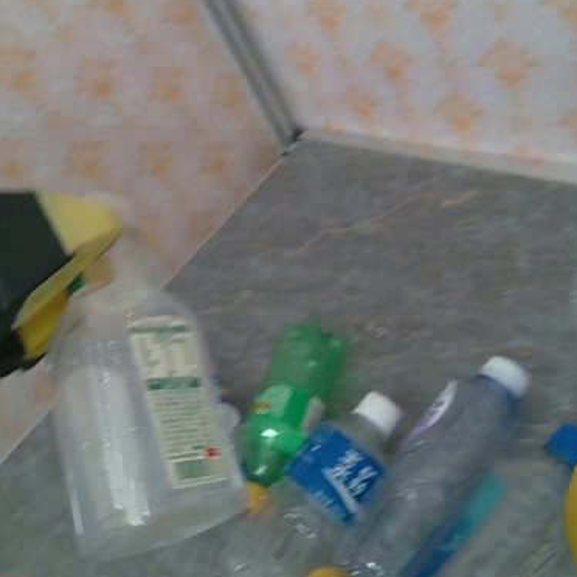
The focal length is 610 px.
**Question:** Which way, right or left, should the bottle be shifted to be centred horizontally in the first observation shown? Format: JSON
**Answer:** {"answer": "right"}

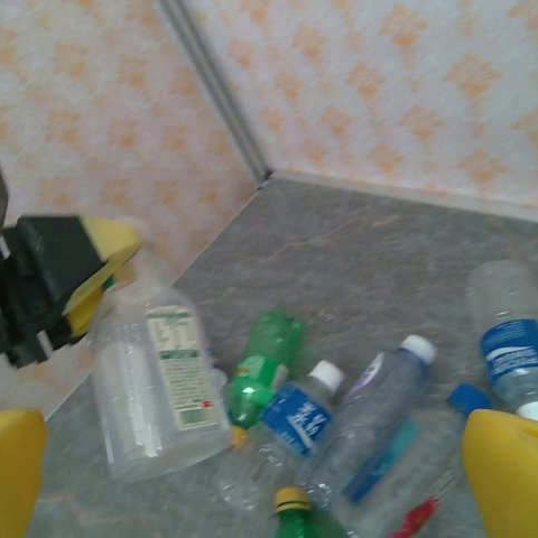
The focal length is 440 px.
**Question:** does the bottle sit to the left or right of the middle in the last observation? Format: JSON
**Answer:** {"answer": "left"}

